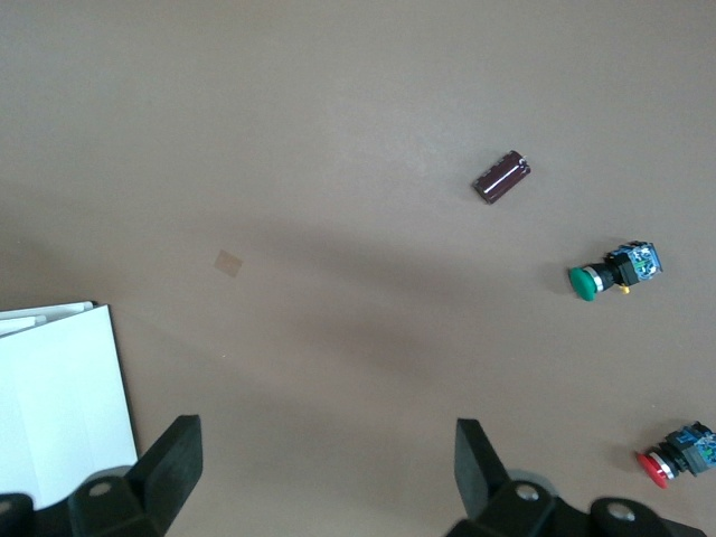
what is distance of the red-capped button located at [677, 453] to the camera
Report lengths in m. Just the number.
0.469
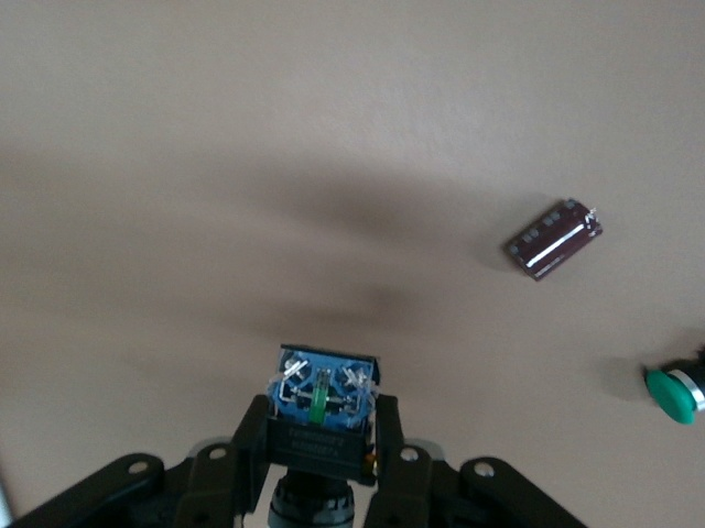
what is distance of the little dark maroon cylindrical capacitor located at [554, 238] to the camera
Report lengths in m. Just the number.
0.266
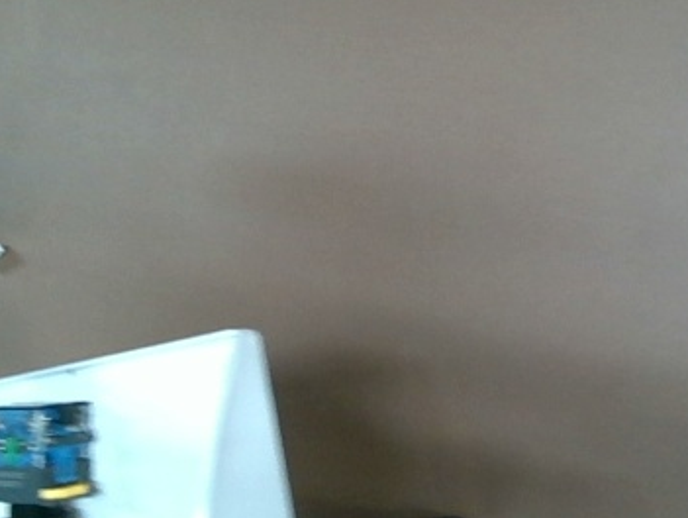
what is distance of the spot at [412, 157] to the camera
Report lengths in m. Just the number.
0.506
